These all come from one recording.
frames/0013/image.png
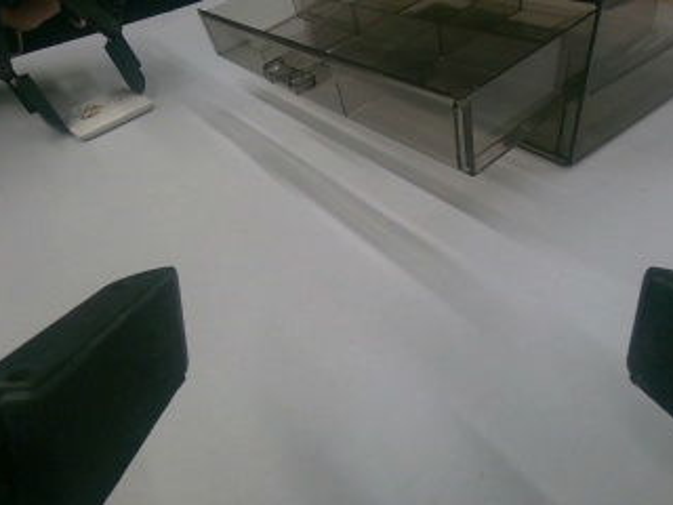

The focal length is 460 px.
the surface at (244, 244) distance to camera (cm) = 21.2
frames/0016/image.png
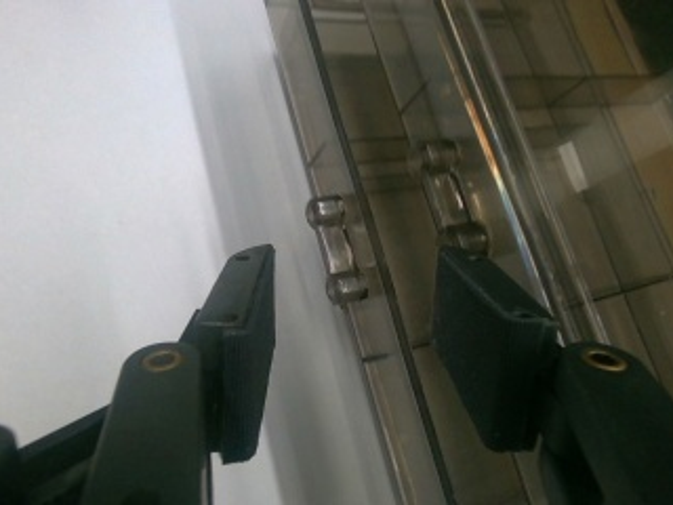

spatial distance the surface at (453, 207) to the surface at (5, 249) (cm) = 15.3
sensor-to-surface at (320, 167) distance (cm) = 19.9
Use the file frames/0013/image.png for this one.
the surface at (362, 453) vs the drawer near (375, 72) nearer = surface at (362, 453)
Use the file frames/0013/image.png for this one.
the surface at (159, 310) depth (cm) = 7.9
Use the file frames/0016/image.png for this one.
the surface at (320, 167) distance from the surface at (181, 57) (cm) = 8.4
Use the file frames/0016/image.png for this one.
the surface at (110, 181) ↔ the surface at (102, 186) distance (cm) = 0.4
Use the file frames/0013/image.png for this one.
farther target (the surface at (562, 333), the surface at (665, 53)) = surface at (665, 53)
